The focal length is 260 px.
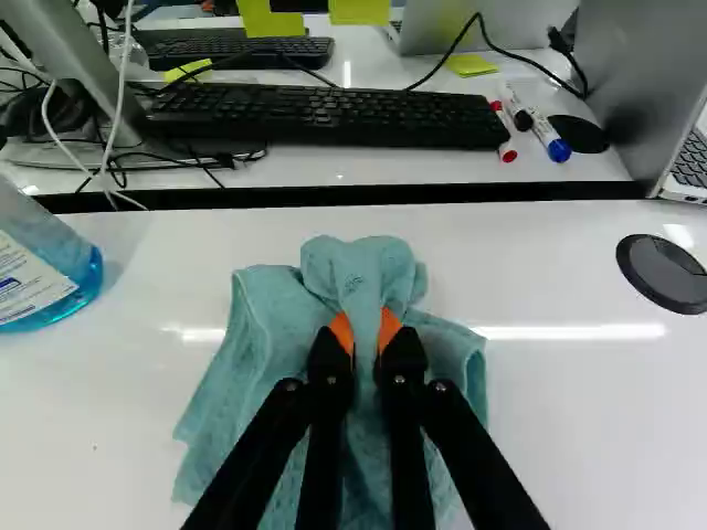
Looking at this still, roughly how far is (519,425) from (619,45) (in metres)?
0.434

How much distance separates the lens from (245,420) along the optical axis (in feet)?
0.508

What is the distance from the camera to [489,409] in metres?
0.181

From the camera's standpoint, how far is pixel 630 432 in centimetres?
17.3

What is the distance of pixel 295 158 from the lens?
1.034 ft

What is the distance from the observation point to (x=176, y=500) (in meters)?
0.152

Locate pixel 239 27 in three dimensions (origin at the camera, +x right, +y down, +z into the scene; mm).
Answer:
(-266, -531, 552)

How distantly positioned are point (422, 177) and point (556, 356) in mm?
216

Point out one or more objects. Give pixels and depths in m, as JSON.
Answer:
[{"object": "keyboard", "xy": [331, 116], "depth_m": 0.311}, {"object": "green towel", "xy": [271, 331], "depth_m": 0.163}]

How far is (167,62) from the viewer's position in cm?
43.0

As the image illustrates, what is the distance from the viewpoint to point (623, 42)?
0.931 feet

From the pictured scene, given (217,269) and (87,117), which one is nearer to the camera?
(217,269)

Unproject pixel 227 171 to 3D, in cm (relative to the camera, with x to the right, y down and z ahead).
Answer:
(-15.5, -11.8, 30.0)

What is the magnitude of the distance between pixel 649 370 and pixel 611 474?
0.087 metres

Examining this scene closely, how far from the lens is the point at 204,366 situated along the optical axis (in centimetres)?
19.3

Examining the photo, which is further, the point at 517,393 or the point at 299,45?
the point at 299,45

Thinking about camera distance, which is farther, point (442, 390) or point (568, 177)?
point (568, 177)

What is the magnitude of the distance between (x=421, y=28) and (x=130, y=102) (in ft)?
1.451
